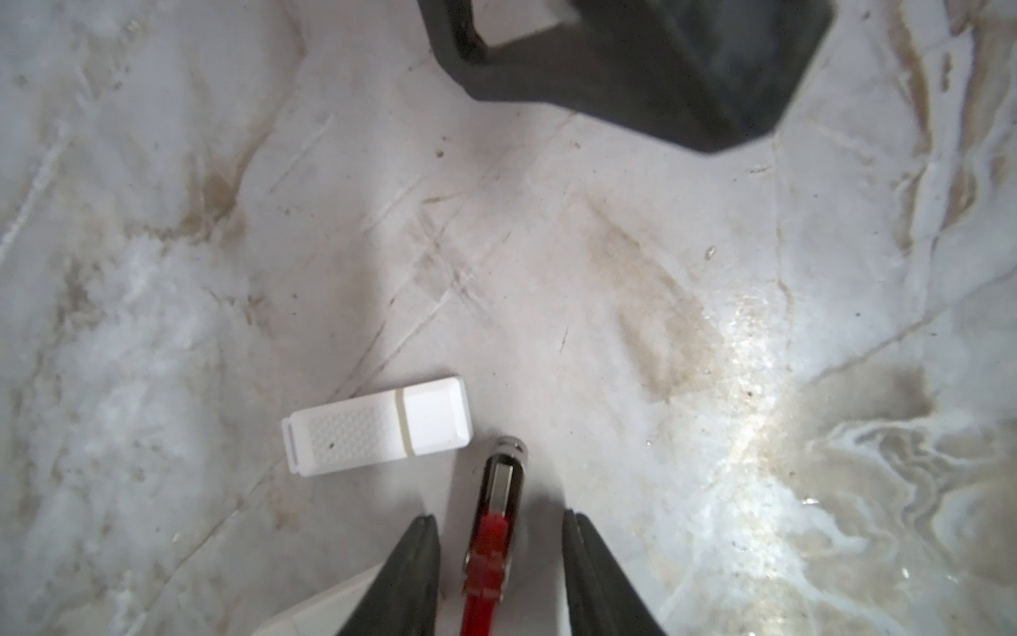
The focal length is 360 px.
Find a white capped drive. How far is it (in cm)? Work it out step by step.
Location: (377, 426)
Endpoints: (285, 448), (468, 409)
Apparent size = √((468 - 285)² + (448 - 409)²) = 187 px
Actual size ≈ 5.4 cm
Distance from the camera = focal length × actual size / apparent size = 360 × 5.4 / 187 = 10.4 cm
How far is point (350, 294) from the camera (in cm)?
10.4
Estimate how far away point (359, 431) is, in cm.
9.8
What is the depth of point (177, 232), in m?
0.110
